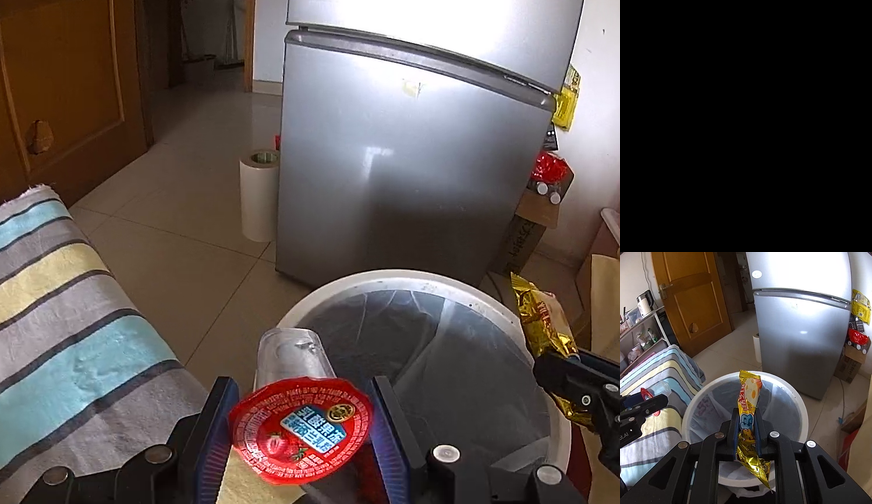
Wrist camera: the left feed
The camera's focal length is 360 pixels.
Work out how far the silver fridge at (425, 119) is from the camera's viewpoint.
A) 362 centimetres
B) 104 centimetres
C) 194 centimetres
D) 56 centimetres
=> D)
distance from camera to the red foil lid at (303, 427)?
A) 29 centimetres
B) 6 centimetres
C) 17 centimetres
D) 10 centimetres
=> D)
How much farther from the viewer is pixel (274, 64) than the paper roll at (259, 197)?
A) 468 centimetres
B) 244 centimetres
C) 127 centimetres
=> C)
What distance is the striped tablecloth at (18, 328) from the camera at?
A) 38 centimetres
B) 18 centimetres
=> B)
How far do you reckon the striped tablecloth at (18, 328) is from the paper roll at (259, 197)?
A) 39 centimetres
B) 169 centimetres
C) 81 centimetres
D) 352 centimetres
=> C)
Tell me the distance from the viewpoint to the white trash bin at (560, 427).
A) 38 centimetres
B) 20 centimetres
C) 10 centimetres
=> B)
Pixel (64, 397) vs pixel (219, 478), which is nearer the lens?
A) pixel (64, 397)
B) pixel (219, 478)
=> B)
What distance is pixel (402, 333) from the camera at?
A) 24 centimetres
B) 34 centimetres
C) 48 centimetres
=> B)
